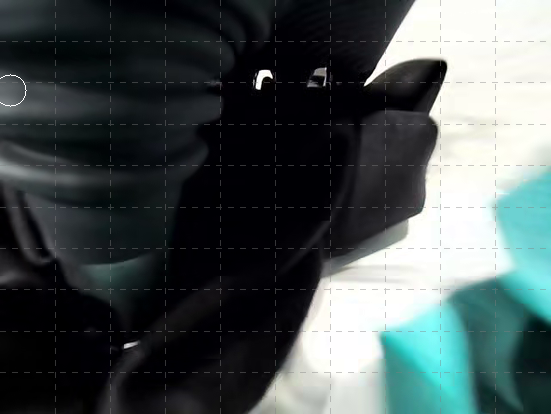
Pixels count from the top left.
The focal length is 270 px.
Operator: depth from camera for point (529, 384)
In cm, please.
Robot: 8.1 centimetres.
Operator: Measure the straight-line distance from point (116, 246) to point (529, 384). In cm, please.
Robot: 12.4 centimetres.
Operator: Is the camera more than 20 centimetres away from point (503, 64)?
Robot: No.
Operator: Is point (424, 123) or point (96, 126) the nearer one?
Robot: Point (96, 126).
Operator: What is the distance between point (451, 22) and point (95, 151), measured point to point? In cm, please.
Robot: 18.6 centimetres.
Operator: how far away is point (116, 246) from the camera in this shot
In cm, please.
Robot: 6.1 centimetres.
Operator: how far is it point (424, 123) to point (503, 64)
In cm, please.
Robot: 6.5 centimetres.
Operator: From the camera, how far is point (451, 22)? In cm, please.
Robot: 14.3 centimetres.
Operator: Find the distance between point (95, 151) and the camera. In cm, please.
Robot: 4.9 centimetres.
